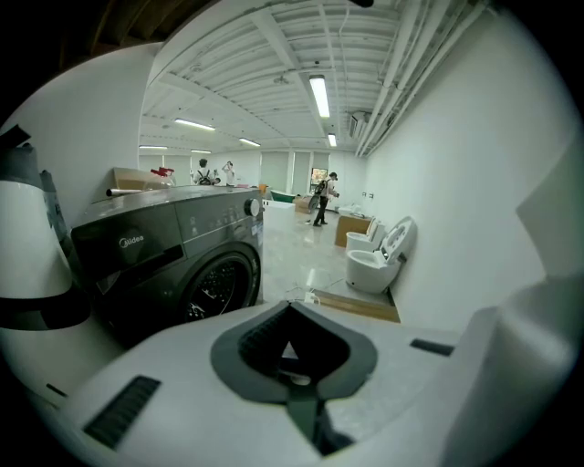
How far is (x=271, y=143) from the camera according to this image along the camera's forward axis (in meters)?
4.789

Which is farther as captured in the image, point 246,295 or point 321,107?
point 321,107

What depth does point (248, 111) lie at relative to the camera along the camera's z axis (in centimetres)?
263.3

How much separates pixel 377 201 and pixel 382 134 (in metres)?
1.668

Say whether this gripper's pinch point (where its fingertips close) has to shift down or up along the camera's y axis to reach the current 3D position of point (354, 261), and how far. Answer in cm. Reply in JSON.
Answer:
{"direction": "down", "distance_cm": 27.4}

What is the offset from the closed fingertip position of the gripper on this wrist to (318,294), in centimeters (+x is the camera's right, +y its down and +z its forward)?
(29.7, 58.2, 125.3)

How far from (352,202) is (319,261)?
12.736 feet

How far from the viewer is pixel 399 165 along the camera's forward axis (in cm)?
181.4

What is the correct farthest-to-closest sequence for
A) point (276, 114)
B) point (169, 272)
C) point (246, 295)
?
point (276, 114) → point (246, 295) → point (169, 272)

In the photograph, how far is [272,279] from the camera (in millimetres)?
1716

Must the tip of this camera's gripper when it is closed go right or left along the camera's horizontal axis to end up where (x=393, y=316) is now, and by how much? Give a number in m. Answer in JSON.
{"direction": "right", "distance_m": 1.066}

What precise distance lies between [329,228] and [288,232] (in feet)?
4.149

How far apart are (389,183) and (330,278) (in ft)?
7.069

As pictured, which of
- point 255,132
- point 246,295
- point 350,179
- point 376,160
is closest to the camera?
point 246,295

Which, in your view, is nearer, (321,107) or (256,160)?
(321,107)

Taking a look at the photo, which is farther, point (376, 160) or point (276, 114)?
point (376, 160)

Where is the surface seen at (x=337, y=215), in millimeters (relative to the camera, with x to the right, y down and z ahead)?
(1916, -741, 5380)

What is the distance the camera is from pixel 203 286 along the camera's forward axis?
0.725 m

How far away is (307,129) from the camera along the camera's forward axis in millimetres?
3607

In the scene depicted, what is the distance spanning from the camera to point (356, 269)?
5.042 feet

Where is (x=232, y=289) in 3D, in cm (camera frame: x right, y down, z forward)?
(-29.9, 29.0, 65.6)

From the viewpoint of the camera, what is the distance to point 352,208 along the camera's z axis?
435.7cm

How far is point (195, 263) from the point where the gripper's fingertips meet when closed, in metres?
0.319

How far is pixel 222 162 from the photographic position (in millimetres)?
5108

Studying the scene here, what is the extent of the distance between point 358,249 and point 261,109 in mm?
3725

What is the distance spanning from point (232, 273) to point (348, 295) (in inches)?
55.94

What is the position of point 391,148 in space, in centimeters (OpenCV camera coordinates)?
(207.7, -175.1, 215.2)
